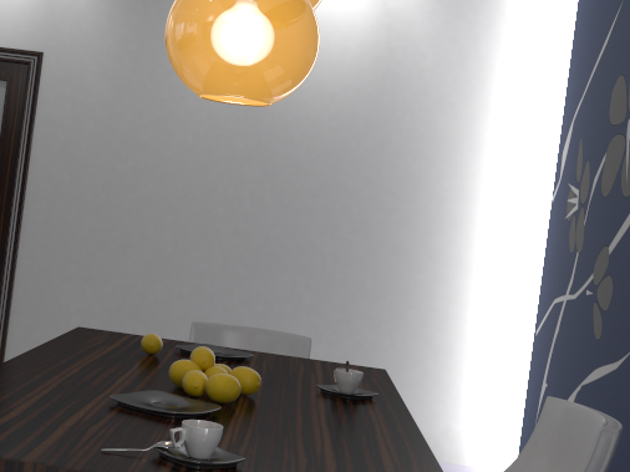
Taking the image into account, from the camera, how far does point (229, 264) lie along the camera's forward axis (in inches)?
252

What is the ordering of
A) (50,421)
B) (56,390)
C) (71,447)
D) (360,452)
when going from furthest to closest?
(56,390)
(360,452)
(50,421)
(71,447)

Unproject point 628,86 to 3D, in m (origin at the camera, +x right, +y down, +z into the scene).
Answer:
(1.35, -0.65, 4.93)

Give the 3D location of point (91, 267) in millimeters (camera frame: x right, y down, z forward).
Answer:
(-1311, 183, 6400)

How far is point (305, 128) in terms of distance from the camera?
6.41 meters

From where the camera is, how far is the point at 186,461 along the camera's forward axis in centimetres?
206

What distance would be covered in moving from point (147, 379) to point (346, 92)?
365cm

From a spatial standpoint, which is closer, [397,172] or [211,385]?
[211,385]

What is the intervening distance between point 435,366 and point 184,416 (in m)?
4.03

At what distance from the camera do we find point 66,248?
6.40 metres

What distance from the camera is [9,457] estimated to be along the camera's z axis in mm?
1947

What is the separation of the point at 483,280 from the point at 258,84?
165 inches

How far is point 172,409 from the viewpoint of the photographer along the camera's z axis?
2580 mm

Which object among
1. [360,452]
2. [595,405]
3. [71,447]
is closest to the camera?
[71,447]

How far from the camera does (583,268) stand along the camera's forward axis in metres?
5.29

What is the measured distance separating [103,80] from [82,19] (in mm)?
382

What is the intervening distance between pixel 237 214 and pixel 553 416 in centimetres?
307

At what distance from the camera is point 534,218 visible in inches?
253

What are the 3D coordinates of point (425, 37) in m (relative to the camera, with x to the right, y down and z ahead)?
(0.63, -1.14, 6.41)

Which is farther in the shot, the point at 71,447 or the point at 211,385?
the point at 211,385

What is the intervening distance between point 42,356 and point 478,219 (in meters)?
3.72

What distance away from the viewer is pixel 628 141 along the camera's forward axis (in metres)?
4.83

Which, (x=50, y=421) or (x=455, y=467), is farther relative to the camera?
(x=455, y=467)
